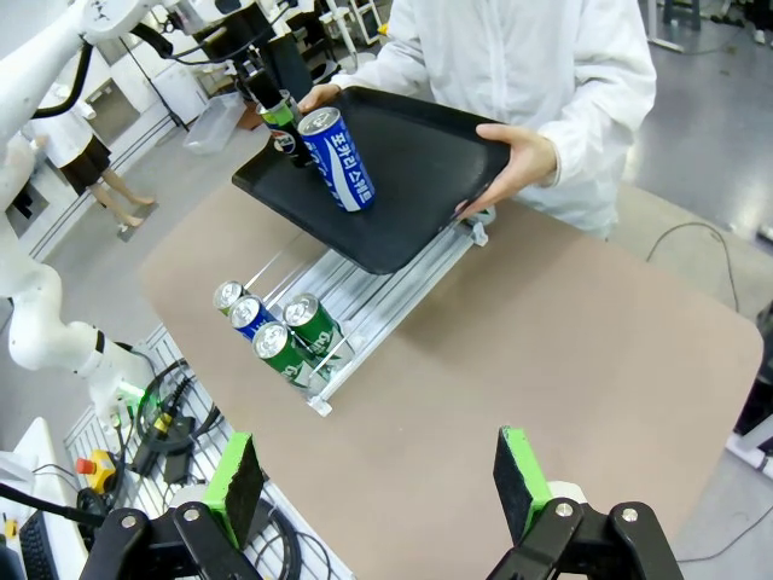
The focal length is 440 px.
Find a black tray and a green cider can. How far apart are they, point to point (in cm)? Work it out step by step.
Black tray: pixel (428, 162), depth ~ 58.1 cm
Green cider can: pixel (307, 317), depth ~ 53.5 cm
Offset in the image plane ~ 26.1 cm
Depth offset = 58.1 - 53.5 = 4.6 cm
Straight-line distance = sqrt(offset in the image plane**2 + depth offset**2) = sqrt(26.1**2 + 4.6**2) = 26.5 cm
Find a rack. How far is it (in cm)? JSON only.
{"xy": [368, 302], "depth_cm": 69.3}
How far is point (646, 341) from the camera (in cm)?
51.9
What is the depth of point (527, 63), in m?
0.563
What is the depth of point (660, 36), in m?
2.406
